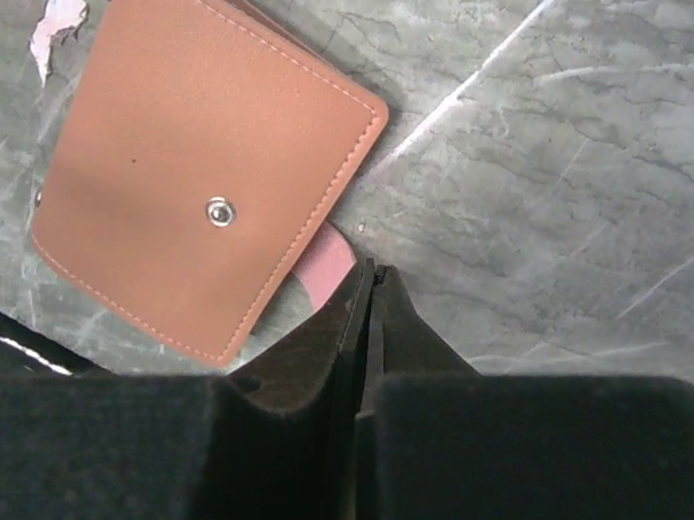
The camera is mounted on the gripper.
What is the current distance between the fingertips and the card holder at column 221, row 131? [inches] -> 2 in
